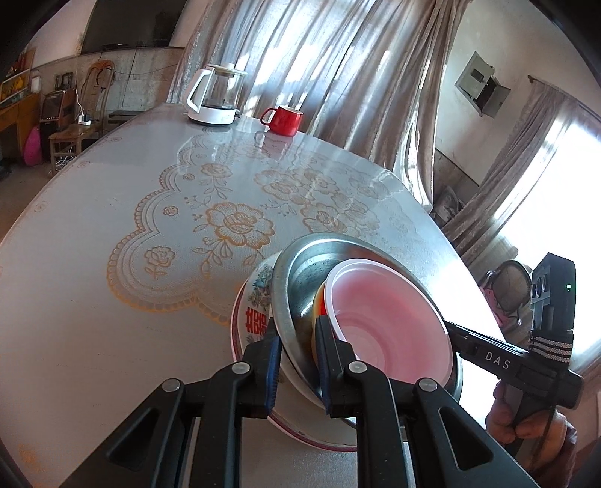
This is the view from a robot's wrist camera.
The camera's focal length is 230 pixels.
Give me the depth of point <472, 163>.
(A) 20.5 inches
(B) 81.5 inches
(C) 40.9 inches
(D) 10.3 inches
B
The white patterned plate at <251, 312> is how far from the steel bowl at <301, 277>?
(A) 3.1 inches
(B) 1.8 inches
B
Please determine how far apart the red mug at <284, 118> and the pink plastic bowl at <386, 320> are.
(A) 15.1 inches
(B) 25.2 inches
B
